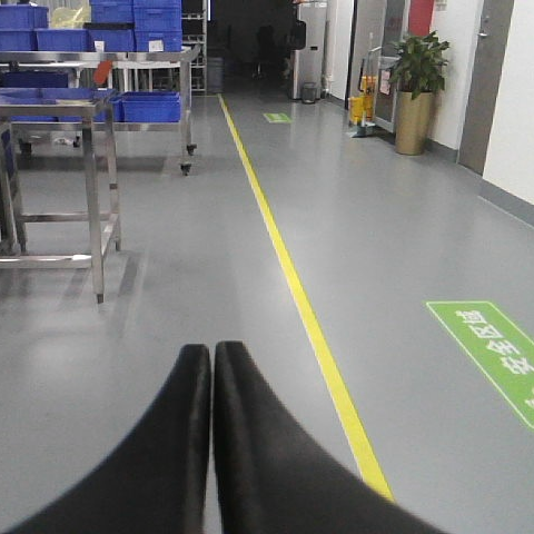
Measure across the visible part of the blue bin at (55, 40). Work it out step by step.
Real size ≈ 36.2 cm
Endpoints: (37, 40), (89, 40)
Size in the image = 89 - 37 = 52 px
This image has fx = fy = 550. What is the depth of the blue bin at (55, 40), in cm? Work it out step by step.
Depth = focal length × real size / size in the image = 550 × 36.2 / 52 = 382.9 cm
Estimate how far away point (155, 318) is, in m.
2.057
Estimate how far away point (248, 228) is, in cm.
299.8
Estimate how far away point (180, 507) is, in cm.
6.1
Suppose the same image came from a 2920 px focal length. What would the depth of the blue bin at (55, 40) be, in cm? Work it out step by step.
Depth = focal length × real size / size in the image = 2920 × 36.2 / 52 = 2032.8 cm
